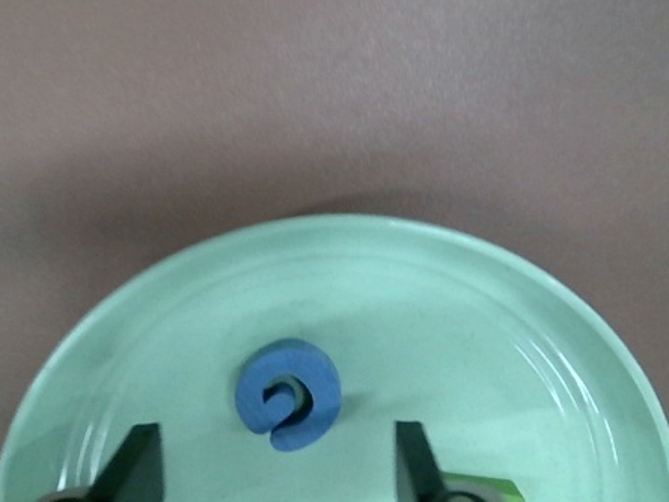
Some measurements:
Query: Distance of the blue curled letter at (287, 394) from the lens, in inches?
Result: 6.9 in.
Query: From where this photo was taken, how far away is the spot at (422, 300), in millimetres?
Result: 178 mm.
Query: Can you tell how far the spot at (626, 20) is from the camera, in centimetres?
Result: 16.9 cm.
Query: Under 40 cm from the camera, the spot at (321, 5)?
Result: Yep.
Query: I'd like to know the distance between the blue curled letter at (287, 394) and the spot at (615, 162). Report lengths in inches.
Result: 4.8 in.
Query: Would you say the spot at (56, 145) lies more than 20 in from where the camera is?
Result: Nope.
